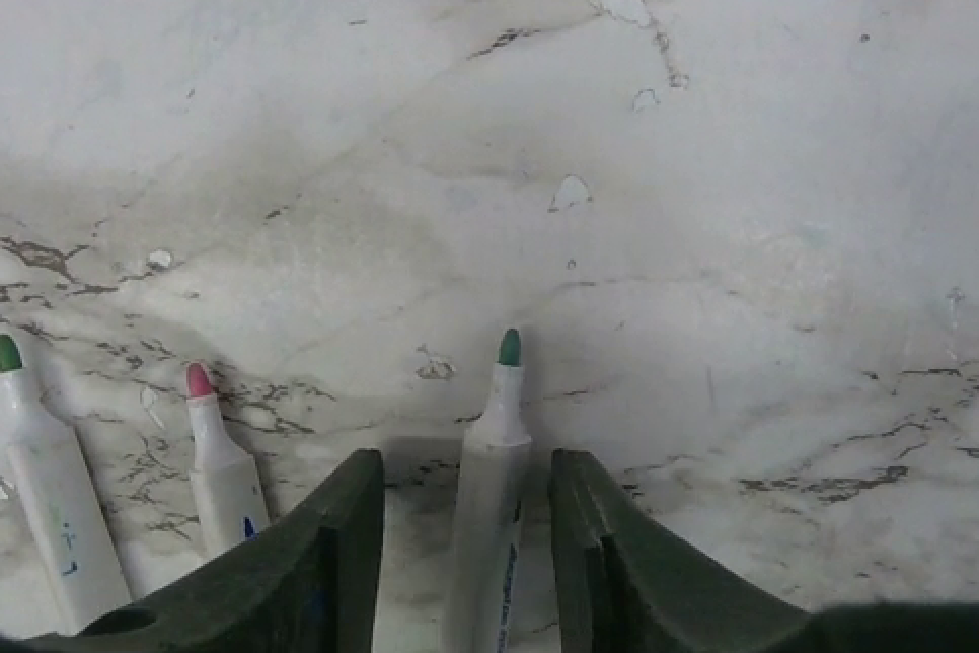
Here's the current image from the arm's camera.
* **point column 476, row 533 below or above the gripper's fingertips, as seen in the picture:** Below.
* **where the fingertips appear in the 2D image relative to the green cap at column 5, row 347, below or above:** Below.
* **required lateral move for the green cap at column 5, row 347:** Left.
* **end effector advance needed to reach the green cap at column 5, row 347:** 2 centimetres.
